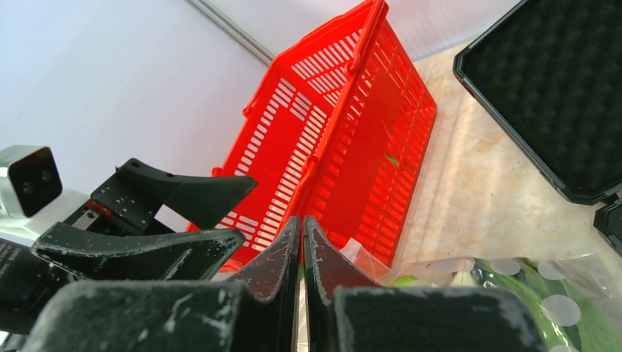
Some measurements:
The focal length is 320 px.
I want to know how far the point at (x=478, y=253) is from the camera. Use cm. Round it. 42 centimetres
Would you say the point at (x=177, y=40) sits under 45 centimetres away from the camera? no
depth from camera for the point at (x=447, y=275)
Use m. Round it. 0.34 metres
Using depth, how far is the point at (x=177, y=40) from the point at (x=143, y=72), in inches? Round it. 5 inches
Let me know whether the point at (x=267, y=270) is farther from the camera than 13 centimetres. no
